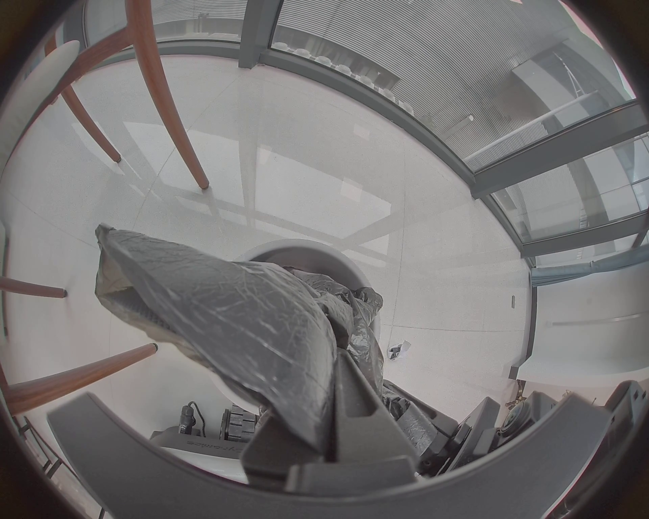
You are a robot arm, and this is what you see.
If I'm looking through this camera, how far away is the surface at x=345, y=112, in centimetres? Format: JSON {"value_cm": 54.1}
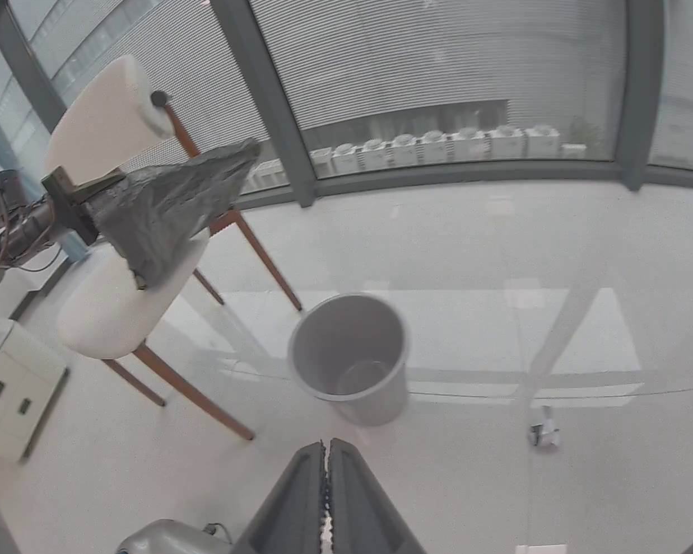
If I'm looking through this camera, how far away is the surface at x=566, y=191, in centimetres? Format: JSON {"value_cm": 90.6}
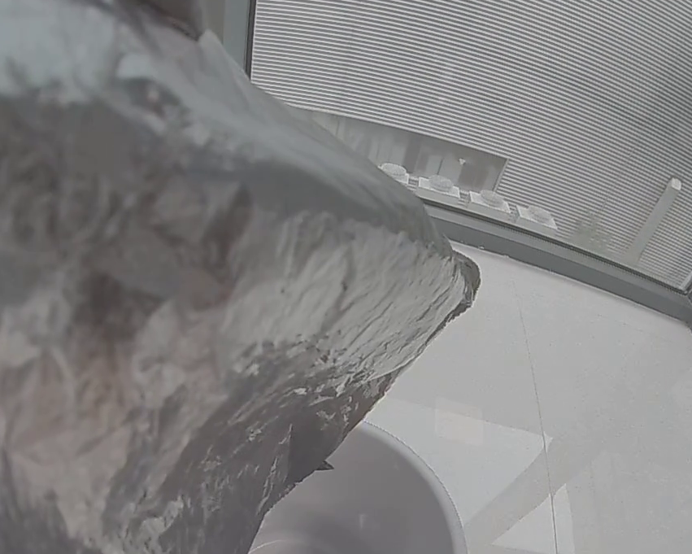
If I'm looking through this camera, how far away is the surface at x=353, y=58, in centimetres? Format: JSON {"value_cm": 97.6}
